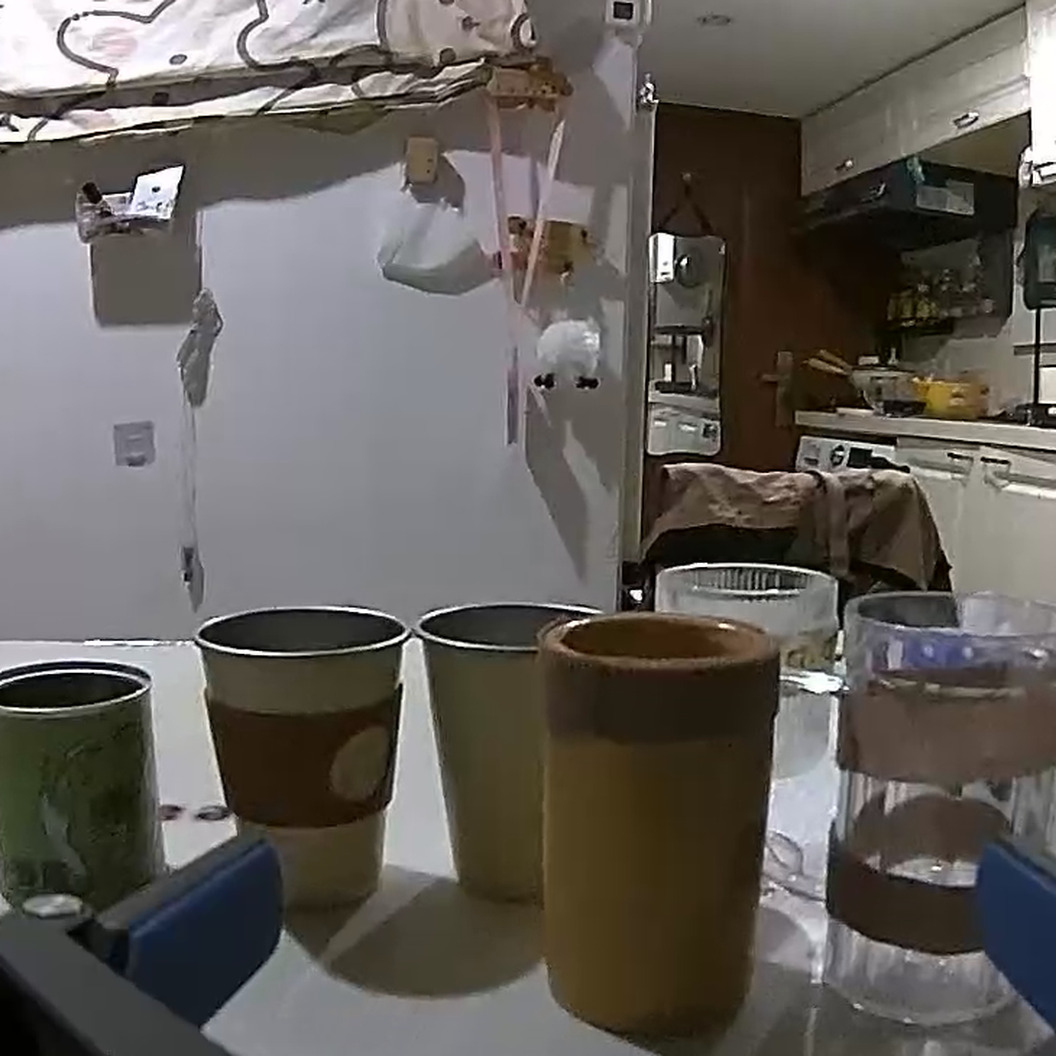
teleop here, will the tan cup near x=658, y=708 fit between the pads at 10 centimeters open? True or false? True.
